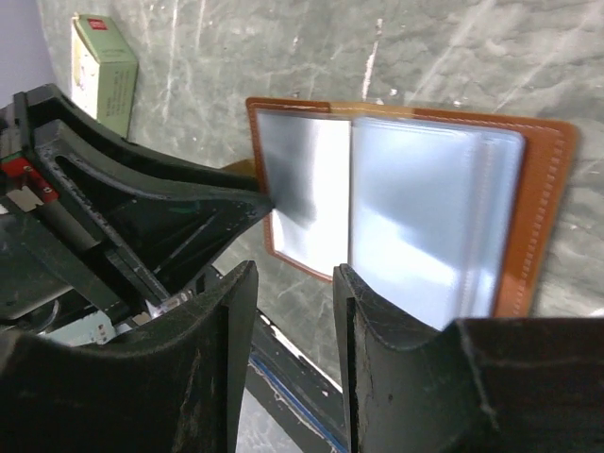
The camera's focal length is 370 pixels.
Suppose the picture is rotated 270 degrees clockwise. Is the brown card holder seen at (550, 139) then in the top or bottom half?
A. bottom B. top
B
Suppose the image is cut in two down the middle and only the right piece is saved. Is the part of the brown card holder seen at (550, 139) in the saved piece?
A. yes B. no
A
